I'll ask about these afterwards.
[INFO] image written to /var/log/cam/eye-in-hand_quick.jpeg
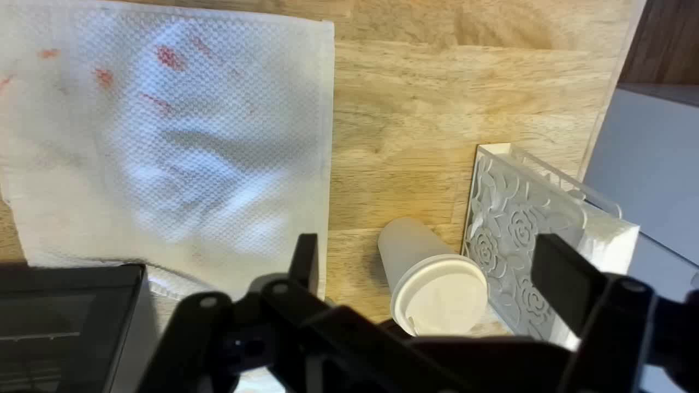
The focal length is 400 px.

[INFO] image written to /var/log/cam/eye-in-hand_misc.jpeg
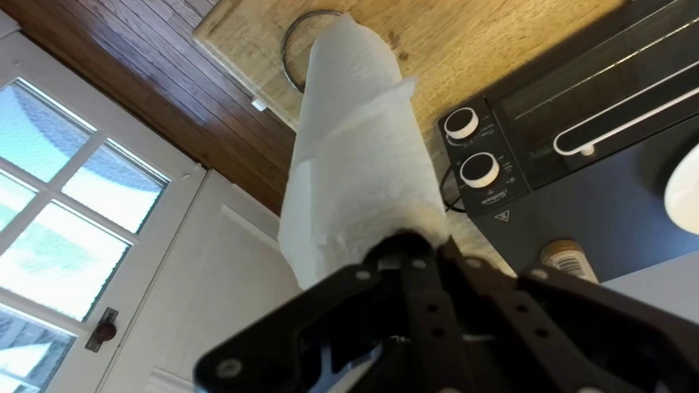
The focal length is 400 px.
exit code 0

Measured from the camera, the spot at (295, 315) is 10 cm away.
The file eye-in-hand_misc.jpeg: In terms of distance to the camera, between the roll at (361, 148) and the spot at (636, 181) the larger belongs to the spot at (636, 181).
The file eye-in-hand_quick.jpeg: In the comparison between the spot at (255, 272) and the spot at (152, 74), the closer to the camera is the spot at (152, 74).
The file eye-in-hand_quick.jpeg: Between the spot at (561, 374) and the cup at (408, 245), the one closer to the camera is the spot at (561, 374).
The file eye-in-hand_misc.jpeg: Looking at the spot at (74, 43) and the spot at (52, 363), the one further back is the spot at (74, 43).
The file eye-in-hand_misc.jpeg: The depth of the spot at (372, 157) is 16 cm.
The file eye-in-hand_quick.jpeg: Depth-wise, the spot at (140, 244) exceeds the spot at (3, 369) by 10 cm.
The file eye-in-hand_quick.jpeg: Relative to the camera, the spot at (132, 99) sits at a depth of 33 cm.
